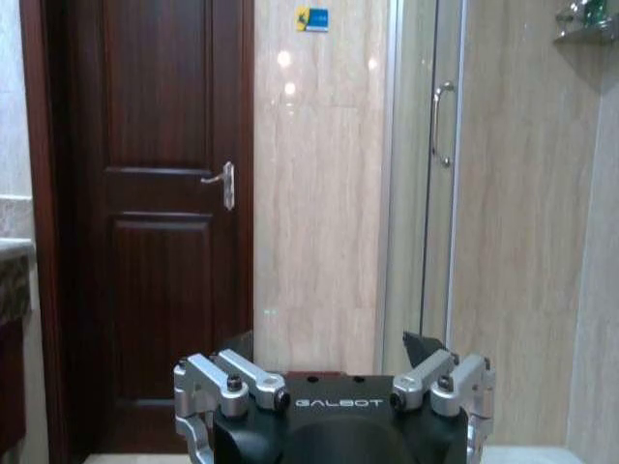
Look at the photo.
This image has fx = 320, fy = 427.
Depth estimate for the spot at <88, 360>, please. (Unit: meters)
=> 1.334 meters
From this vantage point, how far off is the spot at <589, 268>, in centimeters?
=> 128.2 centimeters
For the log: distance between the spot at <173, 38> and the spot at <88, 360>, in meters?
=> 1.081 meters
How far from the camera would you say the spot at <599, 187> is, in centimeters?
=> 126.2 centimeters
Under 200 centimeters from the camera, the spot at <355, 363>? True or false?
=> true
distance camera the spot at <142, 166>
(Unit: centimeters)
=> 129.3 centimeters
